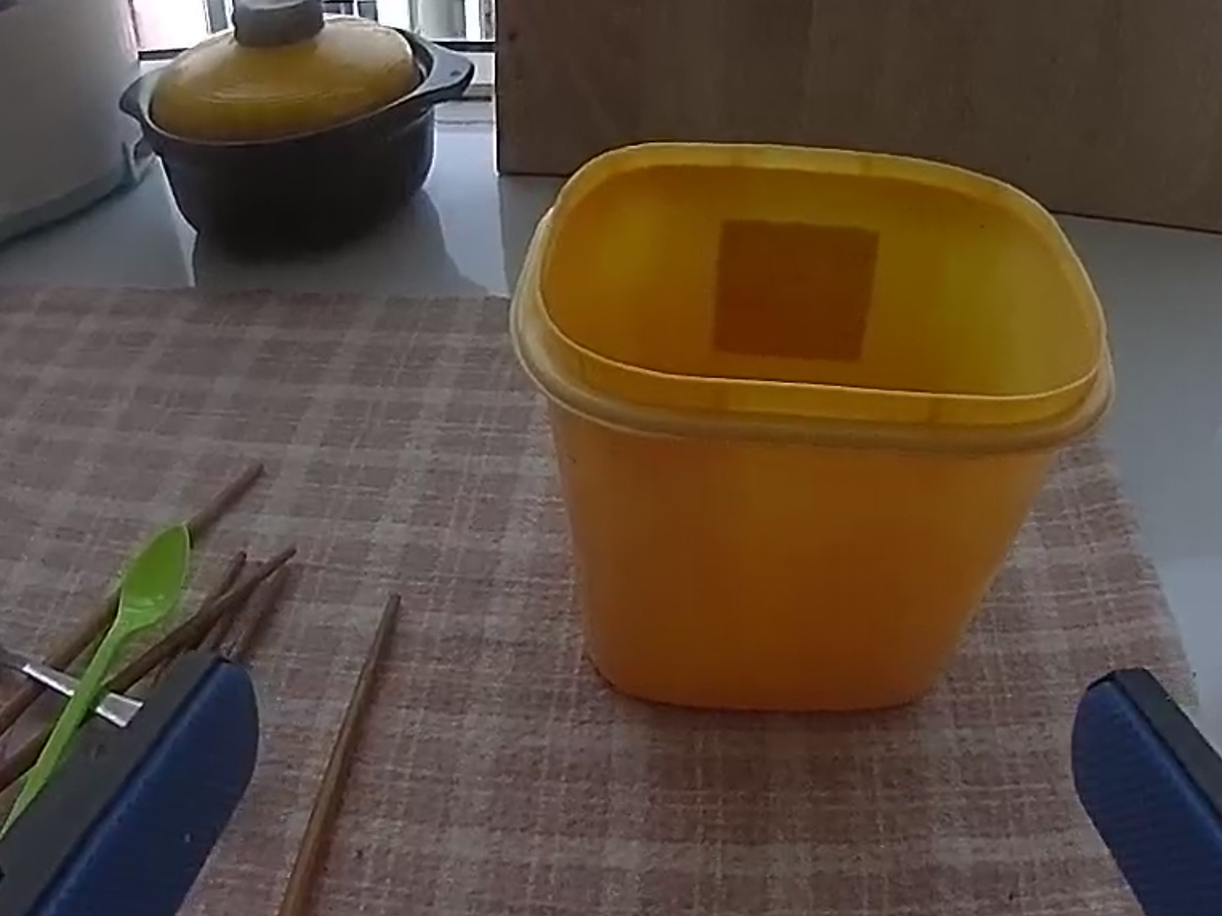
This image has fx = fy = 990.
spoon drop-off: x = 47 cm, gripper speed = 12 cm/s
Q1. How far away does the empty yellow container at (811, 445) sit from the point where this was shot (centimeters)? Format: JSON
A1. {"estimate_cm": 20.6}

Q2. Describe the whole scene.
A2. An open orange-yellow plastic container stands on a brownish-pink checked cloth, with wooden chopsticks and a green spoon lying to its left. Behind it on a pale, shiny surface are a dark pot with a yellow lid, part of a white object and a wooden panel. The blue and black jaws of a gripper show at the bottom corners.

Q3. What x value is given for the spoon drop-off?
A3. 47 cm

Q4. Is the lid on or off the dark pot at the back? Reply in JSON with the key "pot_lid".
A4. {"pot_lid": "on"}

Q5. Is the empty yellow container at (811, 445) more than 16 centimetres in width? Format: JSON
A5. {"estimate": false}

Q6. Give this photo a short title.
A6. Plastic tub on a checked cloth

